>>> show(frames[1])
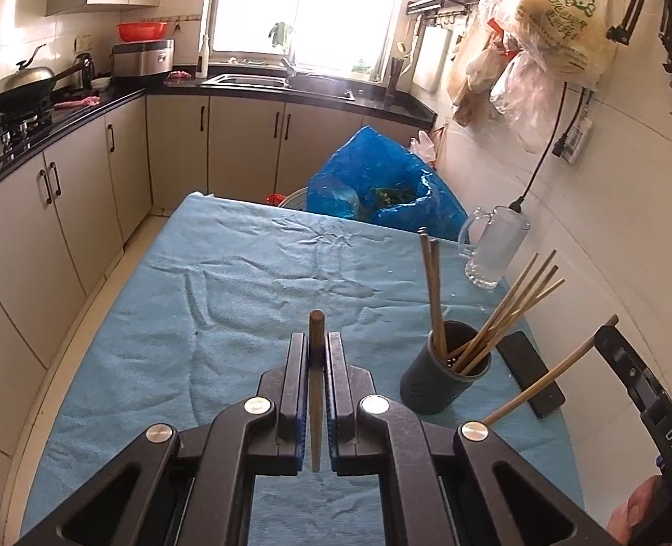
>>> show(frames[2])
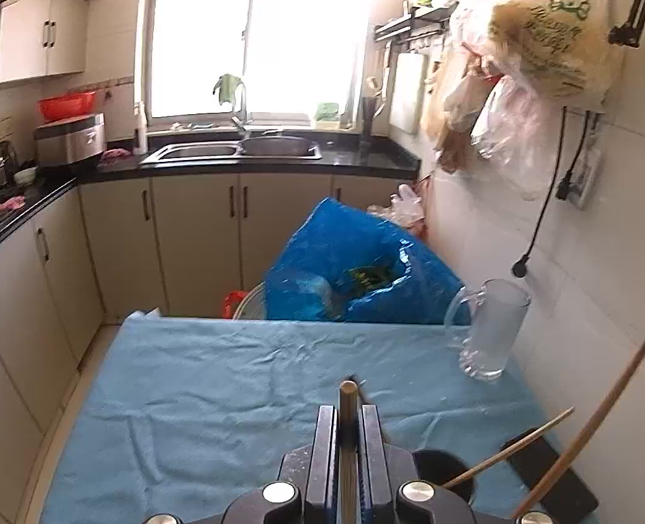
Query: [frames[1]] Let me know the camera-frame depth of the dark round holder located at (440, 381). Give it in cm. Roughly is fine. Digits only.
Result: 32
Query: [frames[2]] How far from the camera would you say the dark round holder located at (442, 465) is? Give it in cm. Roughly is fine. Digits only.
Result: 33
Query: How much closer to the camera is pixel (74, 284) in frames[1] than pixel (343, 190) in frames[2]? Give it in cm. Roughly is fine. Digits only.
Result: 55
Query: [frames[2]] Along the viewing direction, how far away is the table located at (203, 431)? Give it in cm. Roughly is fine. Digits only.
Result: 44
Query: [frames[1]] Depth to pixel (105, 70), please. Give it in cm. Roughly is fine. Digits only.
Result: 124
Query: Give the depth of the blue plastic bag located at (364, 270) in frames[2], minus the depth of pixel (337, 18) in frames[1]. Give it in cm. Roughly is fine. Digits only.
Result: -55
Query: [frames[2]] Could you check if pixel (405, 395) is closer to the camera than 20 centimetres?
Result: No.
